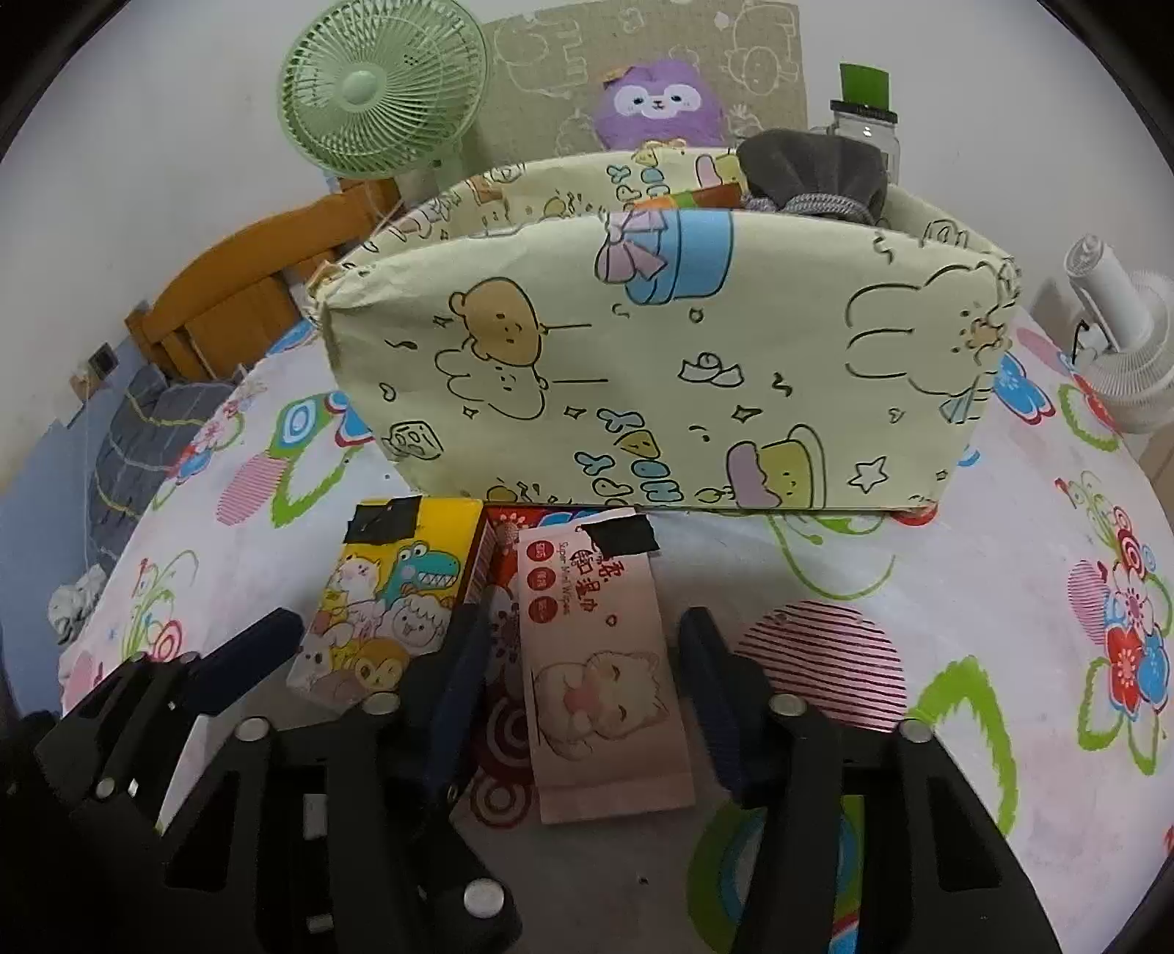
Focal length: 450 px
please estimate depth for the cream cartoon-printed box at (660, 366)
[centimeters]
10.4 centimeters
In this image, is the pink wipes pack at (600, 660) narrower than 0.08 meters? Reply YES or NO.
YES
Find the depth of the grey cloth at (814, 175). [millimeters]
111 millimeters
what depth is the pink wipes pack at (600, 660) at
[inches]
4.5 inches
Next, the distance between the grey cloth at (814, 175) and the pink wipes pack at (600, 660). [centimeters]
17.3 centimeters
